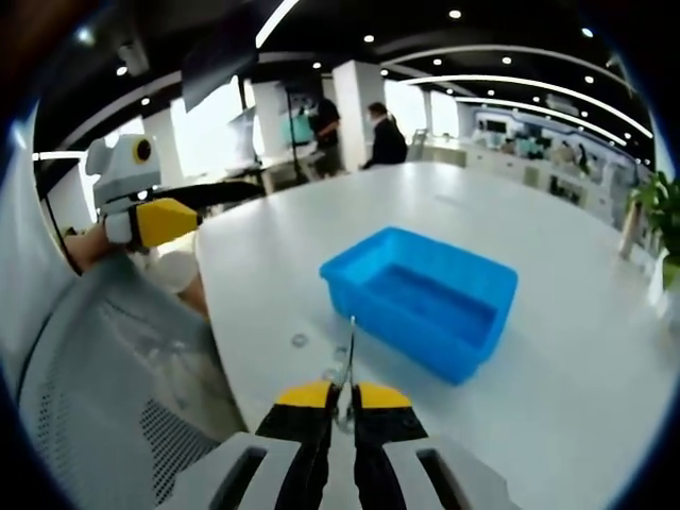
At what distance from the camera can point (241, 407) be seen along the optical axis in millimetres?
154

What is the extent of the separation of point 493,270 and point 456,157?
3.147 metres

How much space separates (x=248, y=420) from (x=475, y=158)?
2.889 meters

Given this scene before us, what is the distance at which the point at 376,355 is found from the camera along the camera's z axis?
19.0 centimetres

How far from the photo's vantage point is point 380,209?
48.8cm

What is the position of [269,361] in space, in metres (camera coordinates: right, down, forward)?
(-0.069, 0.084, 0.194)

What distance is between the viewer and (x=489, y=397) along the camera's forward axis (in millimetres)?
133

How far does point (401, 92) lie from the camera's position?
359.7cm

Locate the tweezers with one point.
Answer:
[350,356]

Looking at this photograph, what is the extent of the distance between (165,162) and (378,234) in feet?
13.714

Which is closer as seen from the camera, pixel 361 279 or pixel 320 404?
pixel 320 404

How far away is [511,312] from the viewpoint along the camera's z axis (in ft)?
0.655

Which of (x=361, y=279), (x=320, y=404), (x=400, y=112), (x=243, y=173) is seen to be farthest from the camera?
(x=400, y=112)

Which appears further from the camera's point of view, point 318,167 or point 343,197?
point 318,167

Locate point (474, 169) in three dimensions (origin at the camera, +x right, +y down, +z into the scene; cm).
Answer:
(155.0, -121.8, 212.3)

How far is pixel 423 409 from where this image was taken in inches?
5.53

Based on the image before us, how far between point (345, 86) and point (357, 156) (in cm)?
139.4

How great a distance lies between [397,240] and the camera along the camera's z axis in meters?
0.273
